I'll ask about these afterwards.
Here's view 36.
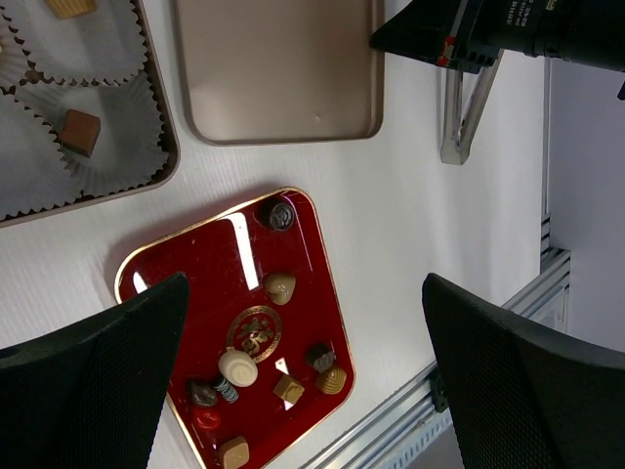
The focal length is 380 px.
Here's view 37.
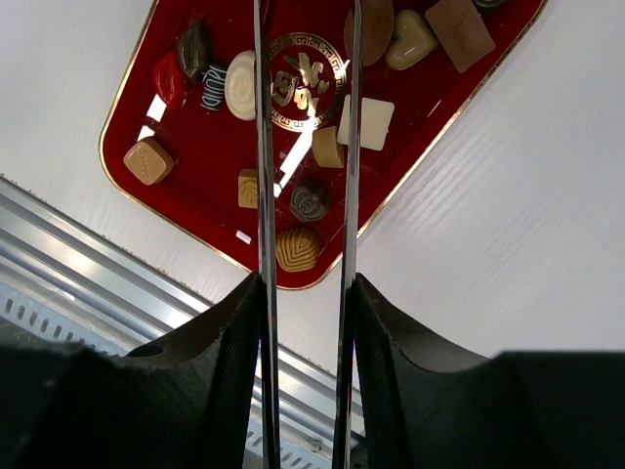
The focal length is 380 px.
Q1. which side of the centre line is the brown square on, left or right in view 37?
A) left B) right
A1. B) right

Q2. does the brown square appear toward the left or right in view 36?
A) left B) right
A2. A) left

